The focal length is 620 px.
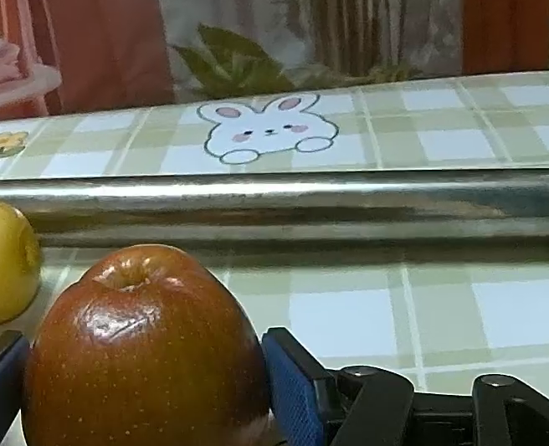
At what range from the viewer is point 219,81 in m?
0.60

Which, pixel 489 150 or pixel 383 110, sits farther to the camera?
pixel 383 110

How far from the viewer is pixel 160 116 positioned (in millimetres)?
376

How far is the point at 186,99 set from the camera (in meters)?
0.61

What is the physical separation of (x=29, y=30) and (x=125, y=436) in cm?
54.6

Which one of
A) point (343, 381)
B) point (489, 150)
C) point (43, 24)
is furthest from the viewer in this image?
point (43, 24)

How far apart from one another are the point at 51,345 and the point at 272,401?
0.05 metres

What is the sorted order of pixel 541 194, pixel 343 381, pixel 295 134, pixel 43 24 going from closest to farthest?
1. pixel 343 381
2. pixel 541 194
3. pixel 295 134
4. pixel 43 24

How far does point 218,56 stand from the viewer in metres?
0.59

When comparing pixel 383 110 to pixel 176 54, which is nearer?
pixel 383 110

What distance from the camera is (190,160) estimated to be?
0.32 metres

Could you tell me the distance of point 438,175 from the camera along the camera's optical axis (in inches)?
9.03

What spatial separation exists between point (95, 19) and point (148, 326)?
0.51 meters

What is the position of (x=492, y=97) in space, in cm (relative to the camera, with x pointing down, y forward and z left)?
(-7.4, 36.3, -13.6)

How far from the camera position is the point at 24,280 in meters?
0.21

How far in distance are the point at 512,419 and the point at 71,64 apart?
22.75 inches

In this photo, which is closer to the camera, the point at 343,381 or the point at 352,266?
the point at 343,381

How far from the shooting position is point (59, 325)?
0.12 meters

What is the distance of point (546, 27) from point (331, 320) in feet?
1.63

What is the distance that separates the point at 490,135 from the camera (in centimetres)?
31.7

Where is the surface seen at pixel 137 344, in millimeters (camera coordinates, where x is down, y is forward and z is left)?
(22, 111, 24)

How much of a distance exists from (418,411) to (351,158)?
22.2 cm

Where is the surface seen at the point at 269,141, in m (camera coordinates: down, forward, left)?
(-0.043, 0.332, 0.003)
